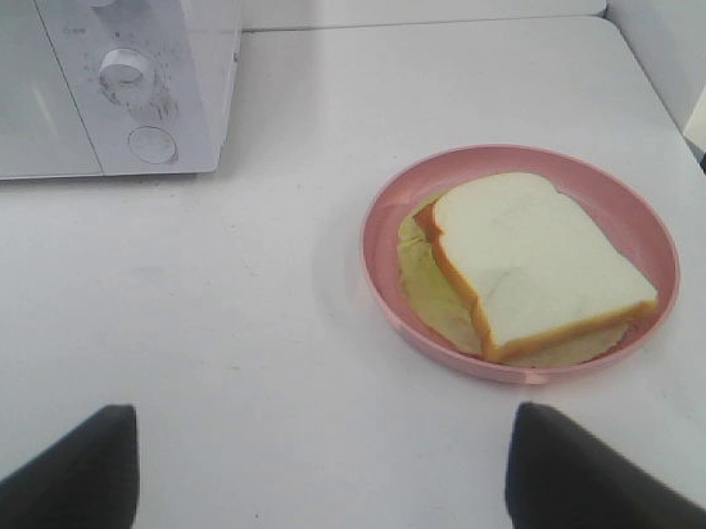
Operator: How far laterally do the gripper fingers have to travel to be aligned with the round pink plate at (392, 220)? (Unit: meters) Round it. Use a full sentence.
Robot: Measured left/right from the fingertips, the round pink plate at (392, 220) sits 0.06 m right.
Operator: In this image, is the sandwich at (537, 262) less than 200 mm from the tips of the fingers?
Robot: No
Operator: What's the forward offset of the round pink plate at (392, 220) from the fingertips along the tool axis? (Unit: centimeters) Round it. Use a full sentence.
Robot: The approach depth from the fingertips to the round pink plate at (392, 220) is about 36 cm.
